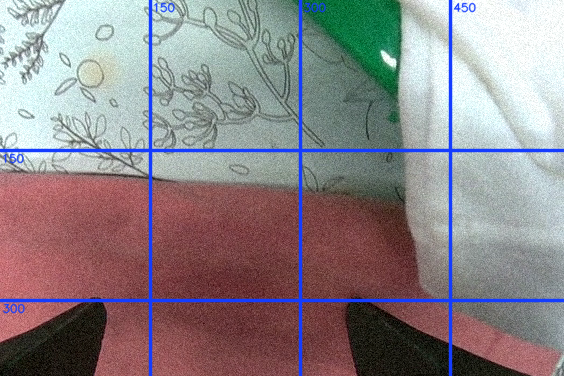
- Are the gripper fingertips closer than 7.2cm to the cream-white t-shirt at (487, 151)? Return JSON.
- {"estimate": false}
